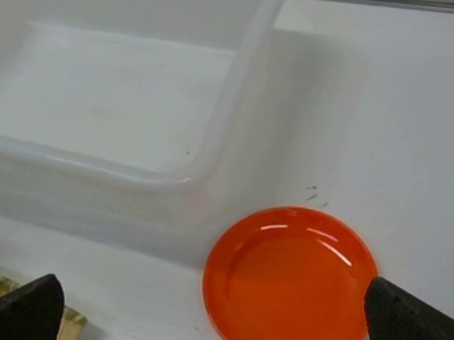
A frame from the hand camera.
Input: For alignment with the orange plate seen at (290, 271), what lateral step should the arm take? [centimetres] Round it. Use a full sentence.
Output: Measured left/right from the fingertips, the orange plate seen at (290, 271) sits 6 centimetres right.
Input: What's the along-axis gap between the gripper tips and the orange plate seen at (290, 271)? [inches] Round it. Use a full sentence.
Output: The along-axis distance from the fingertips to the orange plate seen at (290, 271) works out to 7 inches.
